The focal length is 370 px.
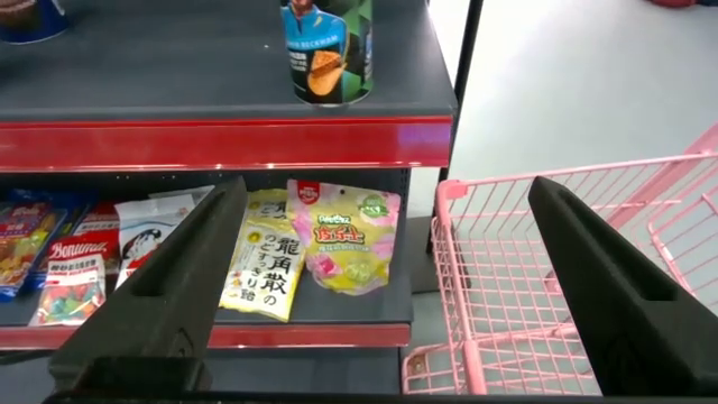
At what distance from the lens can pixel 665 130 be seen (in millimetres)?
1806

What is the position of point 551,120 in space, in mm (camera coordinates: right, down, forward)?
(964, -403, 1804)

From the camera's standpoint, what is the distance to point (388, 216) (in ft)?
1.695

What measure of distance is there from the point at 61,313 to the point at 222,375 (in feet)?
1.442

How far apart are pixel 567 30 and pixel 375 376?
7.847 ft

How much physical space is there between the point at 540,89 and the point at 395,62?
194.8 cm

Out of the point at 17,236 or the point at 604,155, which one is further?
the point at 604,155

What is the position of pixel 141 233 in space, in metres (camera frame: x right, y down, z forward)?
(-0.389, 0.057, 0.667)

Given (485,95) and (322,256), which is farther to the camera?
(485,95)

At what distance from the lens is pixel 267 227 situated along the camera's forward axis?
693 millimetres

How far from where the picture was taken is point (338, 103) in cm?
27.5

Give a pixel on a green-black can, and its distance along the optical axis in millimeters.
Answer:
(328, 45), 239 millimeters

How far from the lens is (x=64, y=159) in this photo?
0.293 metres

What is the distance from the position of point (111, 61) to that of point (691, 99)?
2.637 metres

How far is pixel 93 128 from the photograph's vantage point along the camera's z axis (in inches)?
11.11

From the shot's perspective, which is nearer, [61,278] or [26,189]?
[61,278]

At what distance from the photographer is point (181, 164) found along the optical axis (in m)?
0.292

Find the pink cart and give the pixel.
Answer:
[539,281]

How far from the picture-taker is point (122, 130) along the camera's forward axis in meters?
0.282
